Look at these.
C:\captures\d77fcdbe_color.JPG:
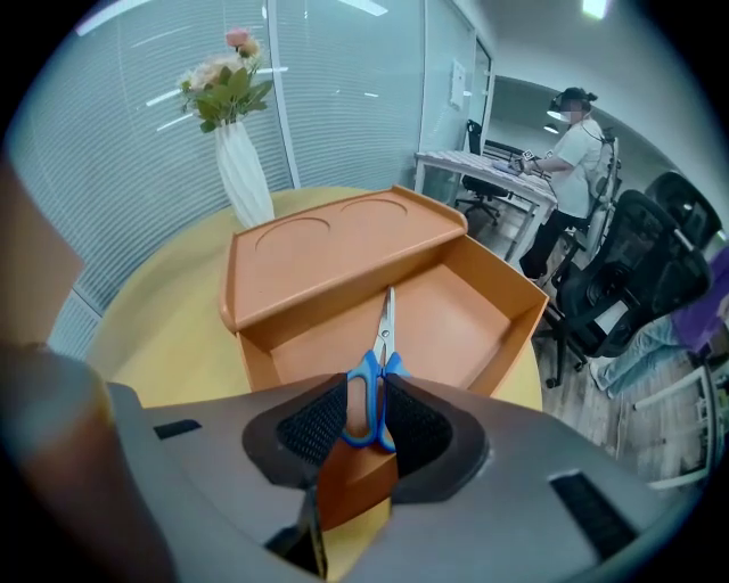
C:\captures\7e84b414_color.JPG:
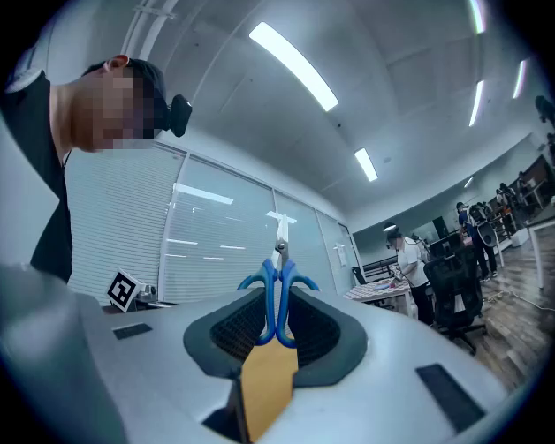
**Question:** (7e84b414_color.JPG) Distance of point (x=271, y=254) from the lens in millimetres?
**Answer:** The depth is 1322 millimetres.

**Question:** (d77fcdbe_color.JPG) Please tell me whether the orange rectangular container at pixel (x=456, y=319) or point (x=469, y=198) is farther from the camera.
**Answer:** Point (x=469, y=198), by depth.

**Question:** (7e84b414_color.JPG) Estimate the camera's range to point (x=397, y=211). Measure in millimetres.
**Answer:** Approximately 3030 millimetres.

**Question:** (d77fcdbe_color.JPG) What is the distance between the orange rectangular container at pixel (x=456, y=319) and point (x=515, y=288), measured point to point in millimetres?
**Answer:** I'd say 72 millimetres.

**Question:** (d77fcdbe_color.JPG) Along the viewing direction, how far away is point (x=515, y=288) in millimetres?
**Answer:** Its depth is about 146 millimetres.

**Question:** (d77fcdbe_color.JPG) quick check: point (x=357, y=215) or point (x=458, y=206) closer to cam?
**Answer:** The closer one is point (x=357, y=215).

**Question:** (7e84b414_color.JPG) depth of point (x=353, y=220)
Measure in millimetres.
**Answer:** About 3899 millimetres from the camera.

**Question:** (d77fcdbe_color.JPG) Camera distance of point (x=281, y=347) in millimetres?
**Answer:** Around 152 millimetres.

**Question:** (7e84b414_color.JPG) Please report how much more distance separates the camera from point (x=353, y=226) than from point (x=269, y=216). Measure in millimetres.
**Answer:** Roughly 2326 millimetres.

